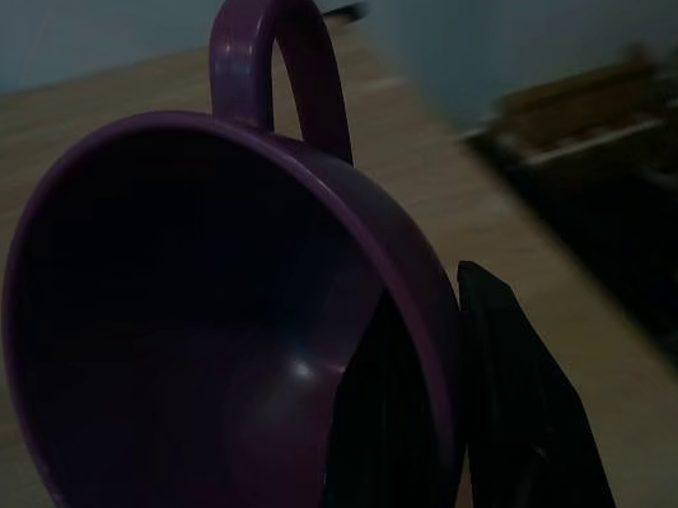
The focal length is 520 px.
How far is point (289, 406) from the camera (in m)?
0.14
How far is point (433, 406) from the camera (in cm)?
6.5
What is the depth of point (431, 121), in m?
0.35
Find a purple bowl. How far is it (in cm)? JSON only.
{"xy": [317, 307], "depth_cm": 14.2}
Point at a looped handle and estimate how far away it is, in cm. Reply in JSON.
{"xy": [257, 15], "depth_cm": 8.7}
